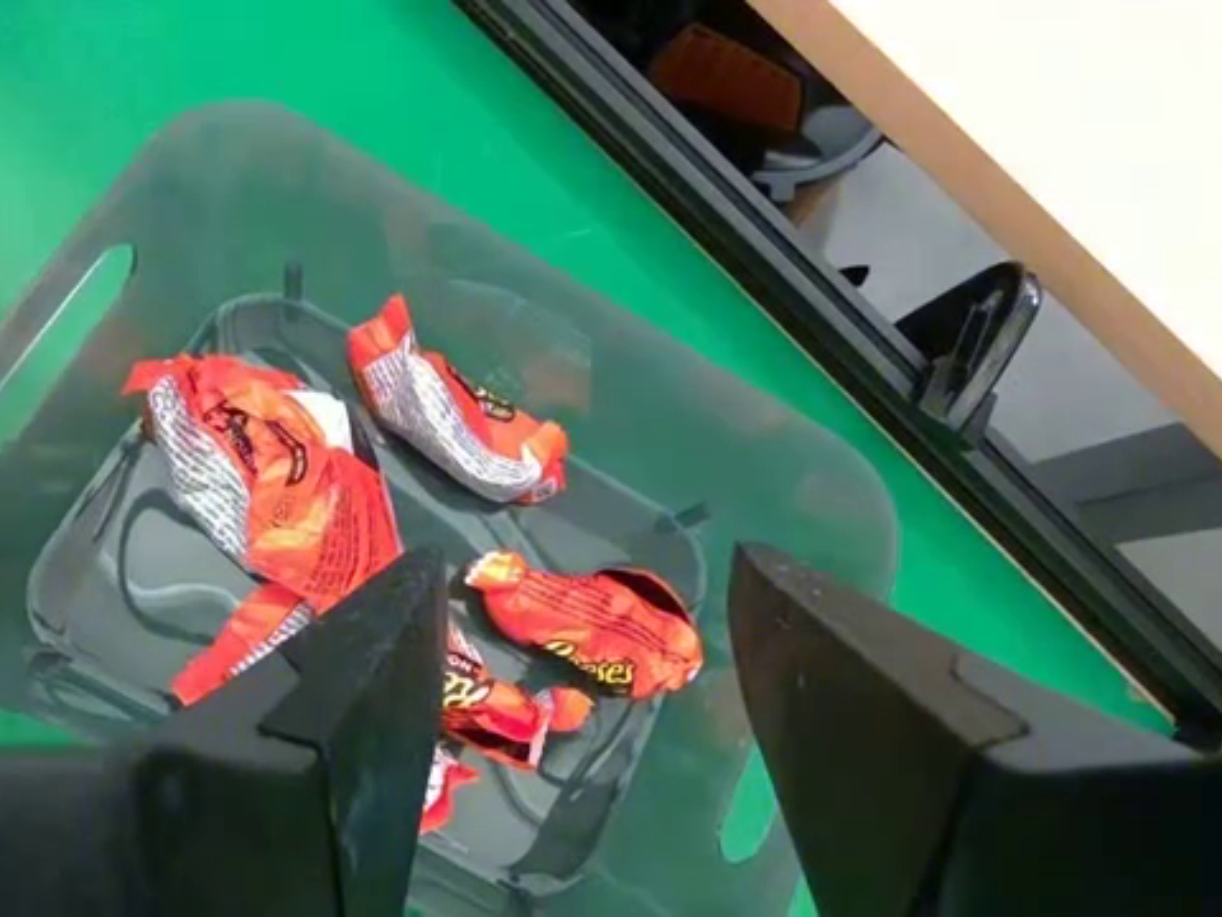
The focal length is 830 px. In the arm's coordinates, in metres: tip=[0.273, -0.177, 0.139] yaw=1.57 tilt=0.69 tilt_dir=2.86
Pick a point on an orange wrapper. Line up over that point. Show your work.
Orange wrapper: at (607, 615)
Where the gripper would land: (445, 655)
Error right in the picture ~ 0.045 m
Error up in the picture ~ 0.012 m
Picture right, in the arm's axes = (cos(yaw), sin(yaw)) = (cos(1.57), sin(1.57)) = (0.001, 1.000)
Picture up, in the arm's axes = (-sin(yaw), cos(yaw)) = (-1.000, 0.001)
Move = error right * picture right + error up * picture up = 0.045 * (0.001, 1.000) + 0.012 * (-1.000, 0.001) = (-0.012, 0.045) m
Target = tip + move = (0.273, -0.177) + (-0.012, 0.045) = (0.261, -0.132) m
Length of the move = sqrt((-0.012)**2 + 0.045**2) = 0.047 m
Already lined up (within 0.02 m)? 0.047 >= 0.02, so no
